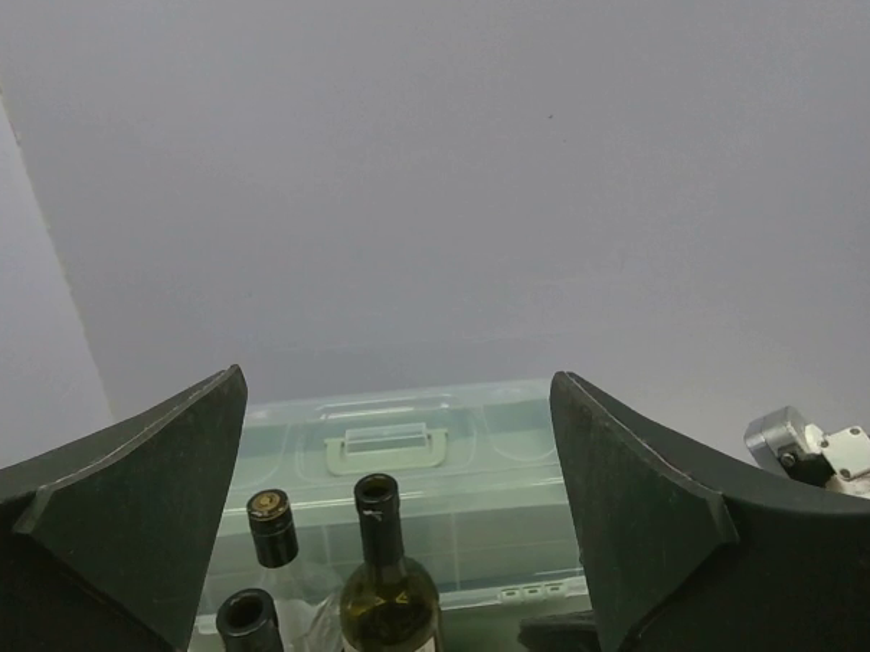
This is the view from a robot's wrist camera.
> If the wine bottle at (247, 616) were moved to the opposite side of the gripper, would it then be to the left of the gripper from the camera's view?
No.
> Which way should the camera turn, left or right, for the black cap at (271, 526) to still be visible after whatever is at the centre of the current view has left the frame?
Left.
